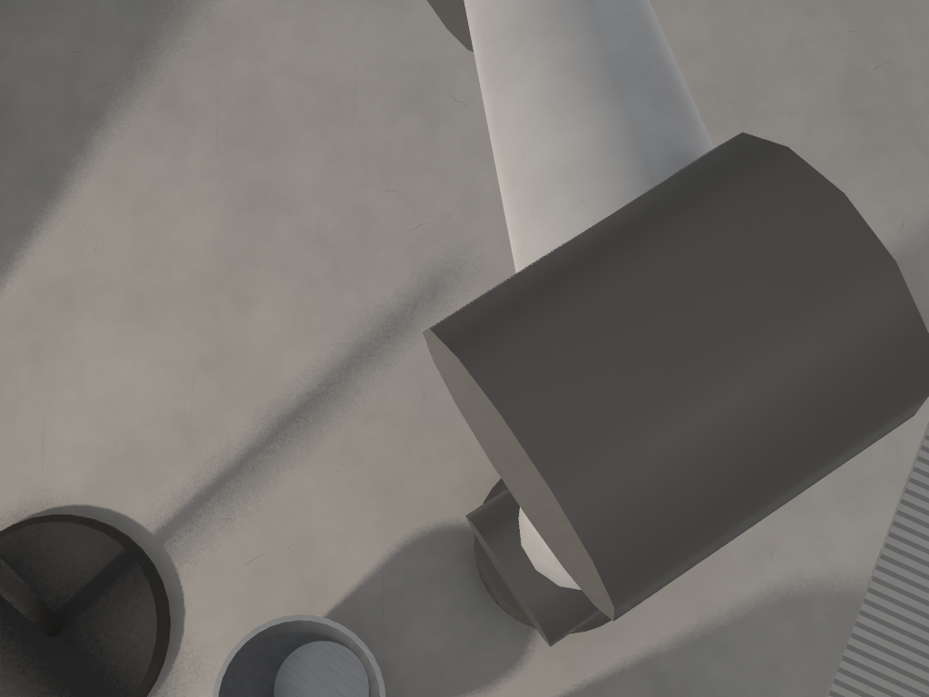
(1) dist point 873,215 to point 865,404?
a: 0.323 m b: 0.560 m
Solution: b: 0.560 m
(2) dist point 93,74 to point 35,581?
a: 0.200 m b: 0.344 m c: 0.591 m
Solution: b: 0.344 m
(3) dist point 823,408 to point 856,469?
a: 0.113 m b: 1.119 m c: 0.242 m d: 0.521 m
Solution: d: 0.521 m
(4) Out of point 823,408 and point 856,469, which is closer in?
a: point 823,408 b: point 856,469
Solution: a: point 823,408
